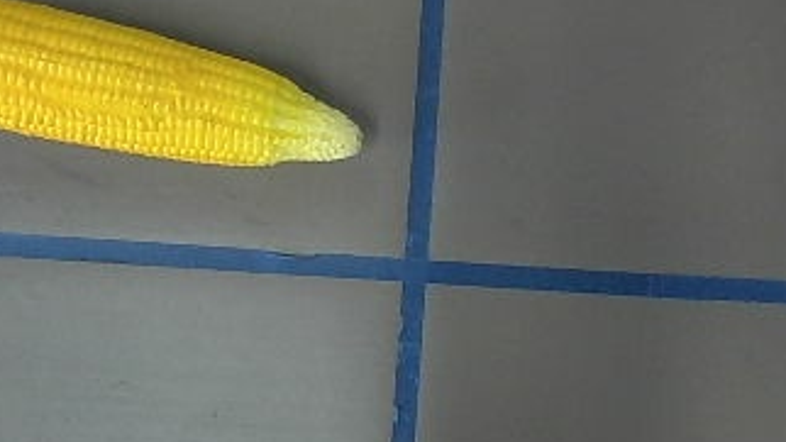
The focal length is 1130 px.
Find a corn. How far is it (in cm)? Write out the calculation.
Pixel: (108, 76)
Endpoints: (116, 151), (142, 29)
Apparent span = √((142 - 116)² + (151 - 29)²) = 125 px
Actual span ≈ 4.9 cm
Distance = focal length × actual span / apparent span = 1130 × 4.9 / 125 = 44.3 cm
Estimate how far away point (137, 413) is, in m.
0.471
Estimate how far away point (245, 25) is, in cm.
47.9
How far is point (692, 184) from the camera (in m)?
0.476
